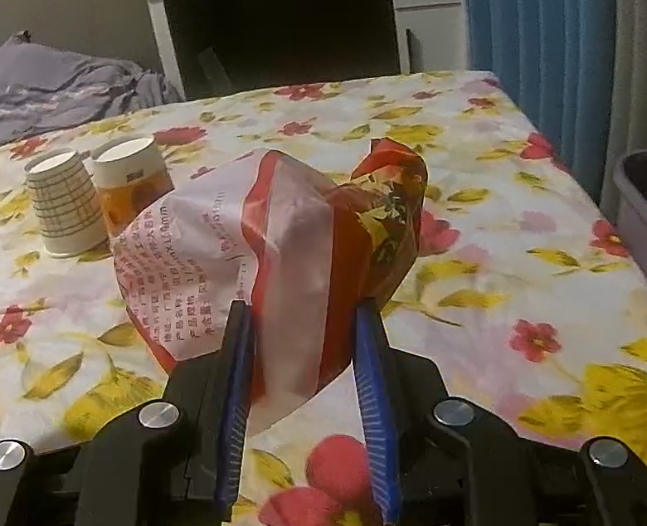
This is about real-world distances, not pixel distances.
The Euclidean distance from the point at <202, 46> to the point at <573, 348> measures 166.2 cm.
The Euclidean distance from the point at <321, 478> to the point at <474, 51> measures 131.3 cm.
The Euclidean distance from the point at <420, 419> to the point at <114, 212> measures 33.6 cm.
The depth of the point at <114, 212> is 36.4 cm.
